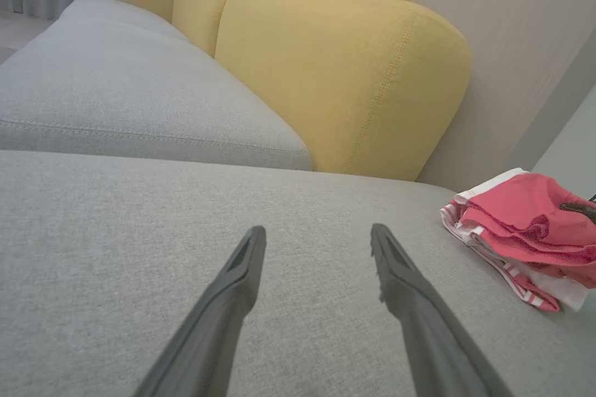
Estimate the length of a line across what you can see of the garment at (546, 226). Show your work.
Actual size ≈ 11.6 cm
Opposite edges: (501, 275), (576, 196)
Size in the image = √((576 − 501)² + (275 − 196)²) = 109 px
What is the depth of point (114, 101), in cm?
40.1
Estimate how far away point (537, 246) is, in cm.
26.3
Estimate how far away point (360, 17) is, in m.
0.565
